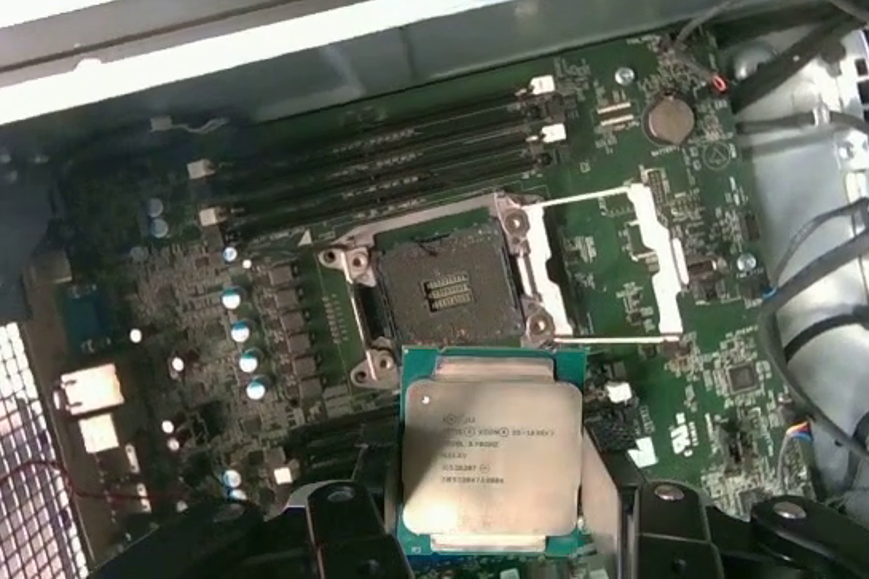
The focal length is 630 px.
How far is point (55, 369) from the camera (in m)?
0.256
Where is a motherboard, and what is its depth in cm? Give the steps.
Location: (235, 364)
Endpoints: (61, 393), (763, 262)
Apparent size = √((763 − 61)² + (393 − 262)²) = 714 px
Real size ≈ 30.6 cm
Depth = focal length × real size / apparent size = 630 × 30.6 / 714 = 27.0 cm
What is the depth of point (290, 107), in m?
0.267
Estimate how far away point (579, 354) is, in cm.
15.6
